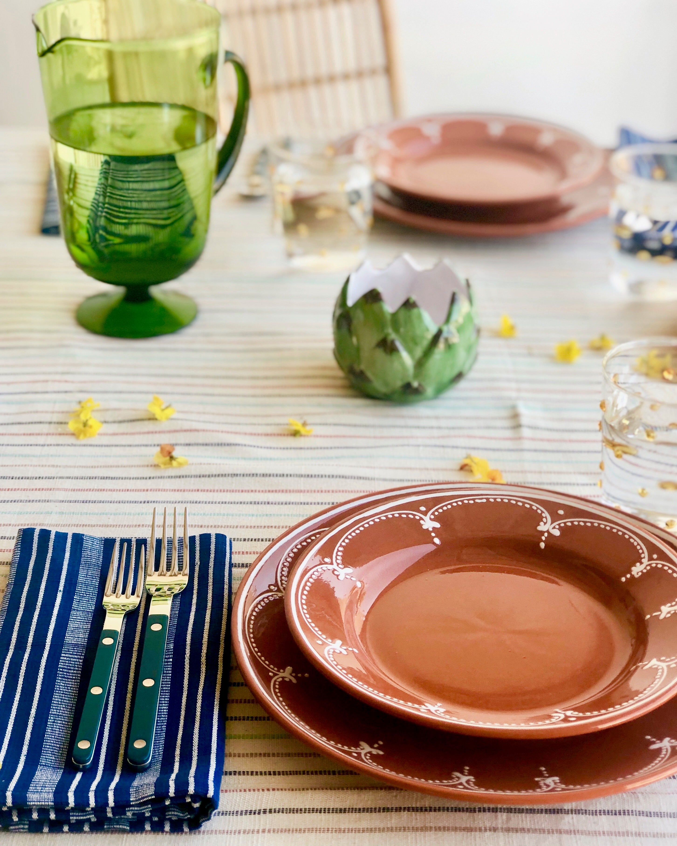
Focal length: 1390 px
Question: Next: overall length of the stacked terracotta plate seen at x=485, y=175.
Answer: It comes to about 244 mm.

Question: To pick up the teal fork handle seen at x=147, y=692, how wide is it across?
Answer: Close to 12 mm.

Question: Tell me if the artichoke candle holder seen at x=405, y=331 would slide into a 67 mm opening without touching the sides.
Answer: no

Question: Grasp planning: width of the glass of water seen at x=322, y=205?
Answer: roughly 89 mm

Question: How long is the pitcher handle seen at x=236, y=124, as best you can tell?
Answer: I'd put the pitcher handle seen at x=236, y=124 at 109 mm.

